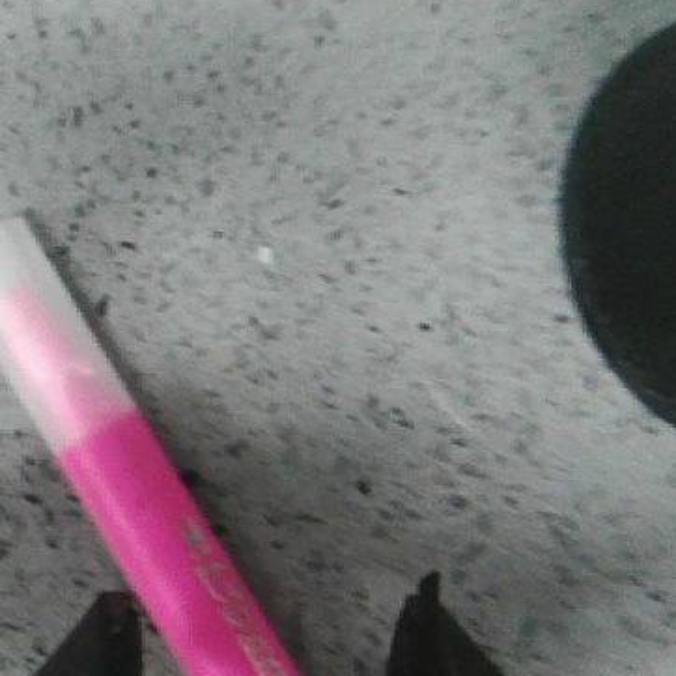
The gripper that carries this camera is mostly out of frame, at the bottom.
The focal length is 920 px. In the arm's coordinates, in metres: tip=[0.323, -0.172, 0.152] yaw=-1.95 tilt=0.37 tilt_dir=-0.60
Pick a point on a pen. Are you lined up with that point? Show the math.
Pen: at (176, 587)
Going straight down, the gripper lands at: (247, 612)
Gap right in the picture ~ -0.011 m
Gap up in the picture ~ 0.004 m
Picture right, in the arm's axes = (cos(yaw), sin(yaw)) = (cos(-1.95), sin(-1.95)) = (-0.370, -0.929)
Picture up, in the arm's axes = (-sin(yaw), cos(yaw)) = (0.929, -0.370)
Move = gap right * picture right + gap up * picture up = -0.011 * (-0.370, -0.929) + 0.004 * (0.929, -0.370) = (0.008, 0.009) m
Goal = tip + move = (0.323, -0.172) + (0.008, 0.009) = (0.331, -0.163) m
Distance to move = sqrt(0.008**2 + 0.009**2) = 0.012 m
Lined up (within 0.02 m)? 0.012 < 0.02, so yes
